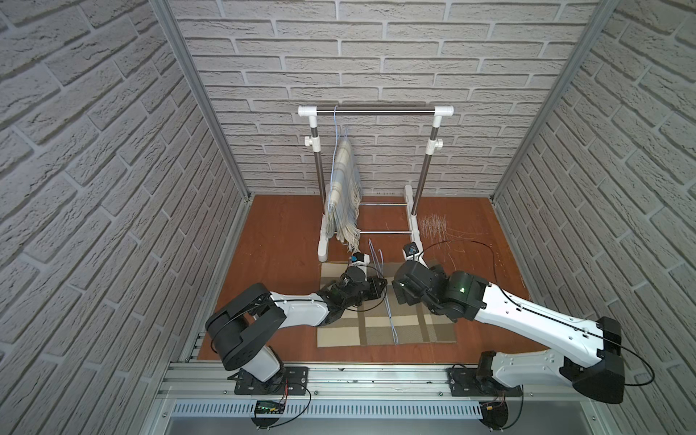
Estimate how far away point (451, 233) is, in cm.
110.0
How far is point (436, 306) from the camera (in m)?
0.52
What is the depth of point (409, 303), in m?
0.65
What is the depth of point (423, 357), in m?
0.81
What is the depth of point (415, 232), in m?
1.05
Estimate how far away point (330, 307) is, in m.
0.65
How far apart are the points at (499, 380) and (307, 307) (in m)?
0.49
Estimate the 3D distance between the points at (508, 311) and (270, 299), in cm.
43.3
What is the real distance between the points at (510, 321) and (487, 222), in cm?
76.6
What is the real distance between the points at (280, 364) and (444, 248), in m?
0.72
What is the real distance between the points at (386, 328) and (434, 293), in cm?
38.0
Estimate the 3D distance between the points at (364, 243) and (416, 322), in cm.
35.5
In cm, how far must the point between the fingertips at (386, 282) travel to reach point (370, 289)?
10.4
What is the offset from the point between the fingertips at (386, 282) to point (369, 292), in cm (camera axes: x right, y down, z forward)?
-6.0, 0.7, -9.3
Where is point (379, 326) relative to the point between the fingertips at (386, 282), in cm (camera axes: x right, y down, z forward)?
-2.2, 14.1, -1.0
